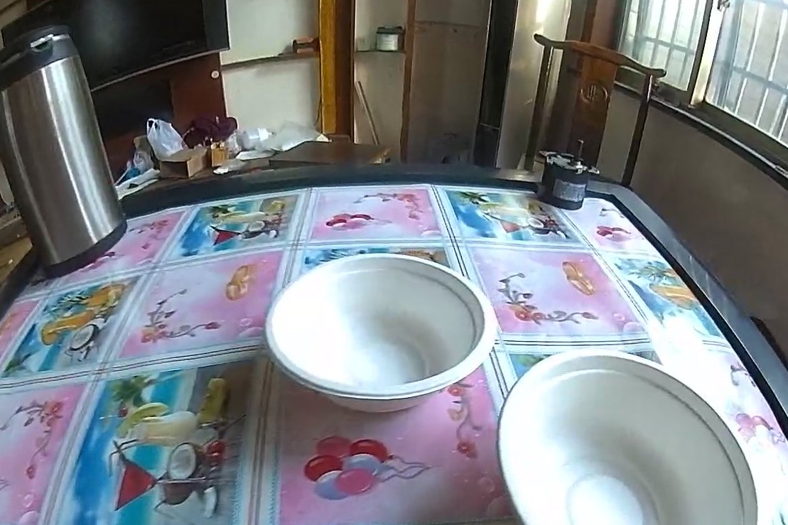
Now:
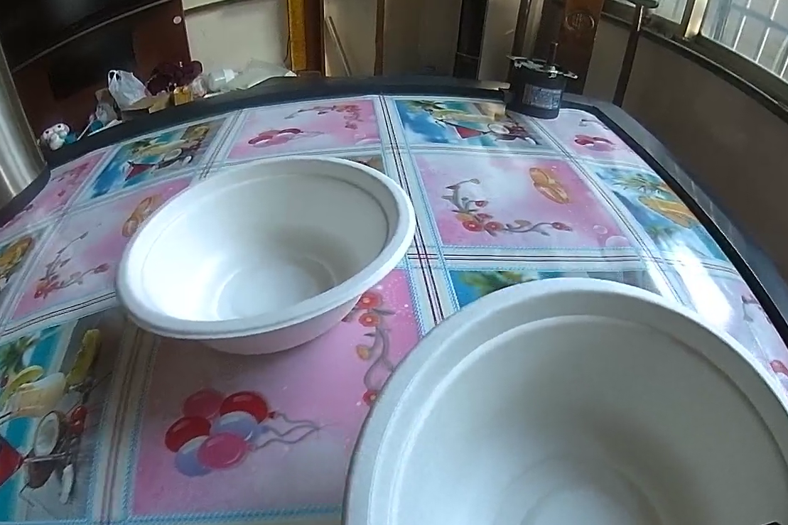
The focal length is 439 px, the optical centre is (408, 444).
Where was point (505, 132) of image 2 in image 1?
[540, 226]
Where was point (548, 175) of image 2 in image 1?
[577, 268]
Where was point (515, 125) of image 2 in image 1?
[548, 218]
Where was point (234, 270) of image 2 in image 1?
[349, 344]
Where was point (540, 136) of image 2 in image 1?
[568, 229]
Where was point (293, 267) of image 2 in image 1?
[394, 346]
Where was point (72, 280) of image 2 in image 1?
[182, 331]
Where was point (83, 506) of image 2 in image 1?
[229, 520]
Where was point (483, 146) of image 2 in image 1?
[524, 241]
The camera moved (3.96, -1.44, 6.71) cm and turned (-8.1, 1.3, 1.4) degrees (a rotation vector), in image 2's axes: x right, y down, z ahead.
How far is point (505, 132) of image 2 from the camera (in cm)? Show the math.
Same point in image 1: (540, 226)
Lens distortion: too large to triangulate
Depth by eye ≈ 31.1 cm
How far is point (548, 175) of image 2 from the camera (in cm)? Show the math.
Same point in image 1: (577, 268)
Lens distortion: too large to triangulate
Depth by eye ≈ 27.3 cm
